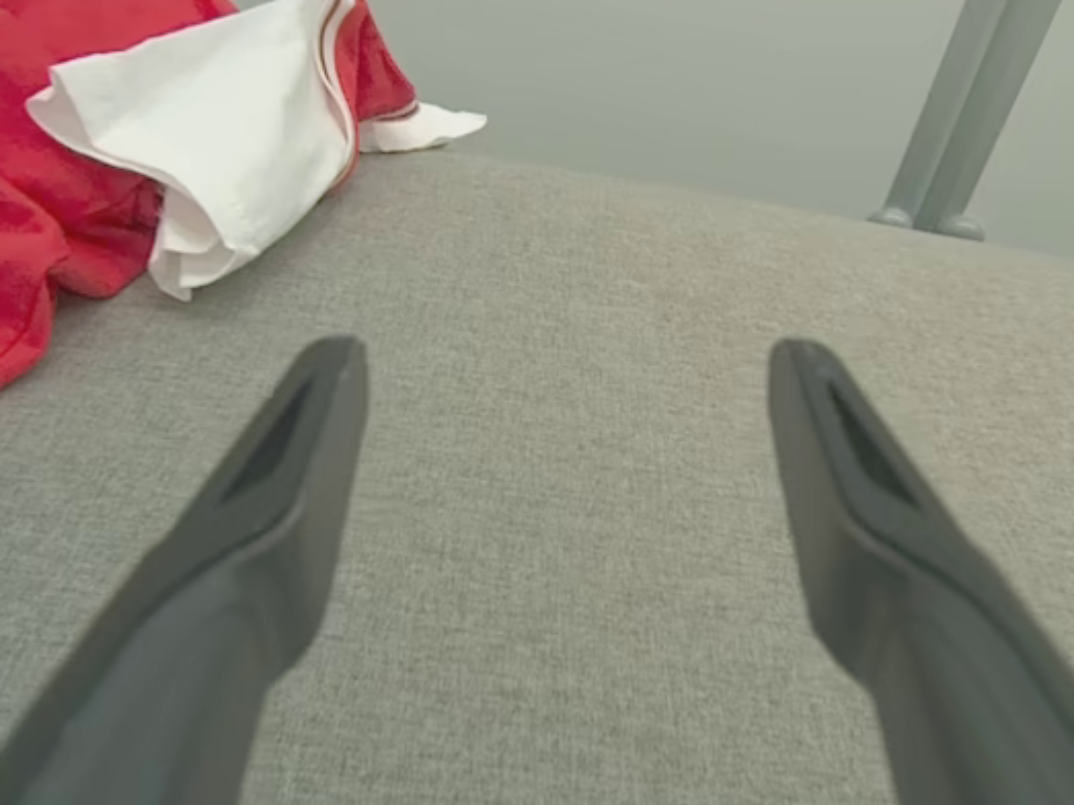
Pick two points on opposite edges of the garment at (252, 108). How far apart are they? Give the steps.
Actual span ≈ 7.2 cm
Endpoints: (202, 23), (310, 207)
Apparent span = √((310 − 202)² + (207 − 23)²) = 213 px
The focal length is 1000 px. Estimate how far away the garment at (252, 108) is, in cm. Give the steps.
Depth = focal length × actual span / apparent span = 1000 × 7.2 / 213 = 33.8 cm
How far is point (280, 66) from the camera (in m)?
0.353
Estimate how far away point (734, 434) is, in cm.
31.0
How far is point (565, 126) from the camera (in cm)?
78.0
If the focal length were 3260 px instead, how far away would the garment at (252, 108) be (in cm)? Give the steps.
Depth = focal length × actual span / apparent span = 3260 × 7.2 / 213 = 110.2 cm
